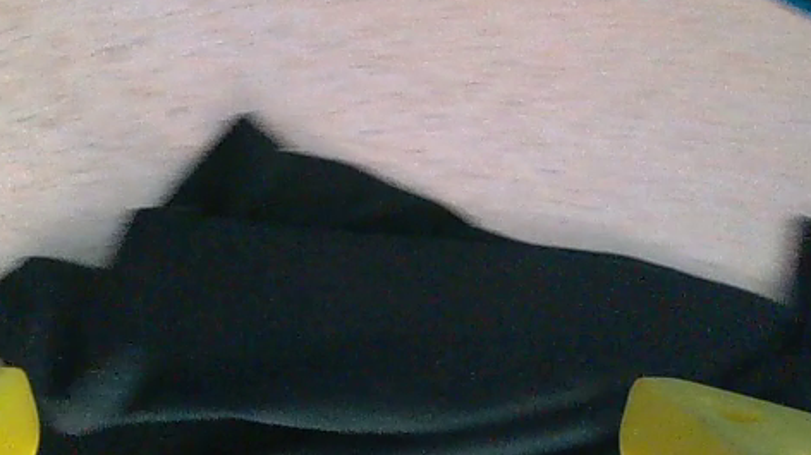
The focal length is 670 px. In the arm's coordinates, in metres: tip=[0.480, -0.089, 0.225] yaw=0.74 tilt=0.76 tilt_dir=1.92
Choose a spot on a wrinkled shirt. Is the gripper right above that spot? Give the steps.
Wrinkled shirt: pixel (371, 339)
Spot straight below the gripper: (165, 345)
Offset right in the picture ~ 0.090 m
Offset up in the picture ~ 0.002 m
Picture right, in the arm's axes = (cos(yaw), sin(yaw)) = (cos(0.74), sin(0.74)) = (0.738, 0.674)
Picture up, in the arm's axes = (-sin(yaw), cos(yaw)) = (-0.674, 0.738)
Move = offset right * picture right + offset up * picture up = 0.090 * (0.738, 0.674) + 0.002 * (-0.674, 0.738) = (0.065, 0.062) m
New position = tip + move = (0.480, -0.089) + (0.065, 0.062) = (0.545, -0.027) m
Length of the move = sqrt(0.065**2 + 0.062**2) = 0.090 m
Lined up (within 0.02 m)? 0.090 >= 0.02, so no
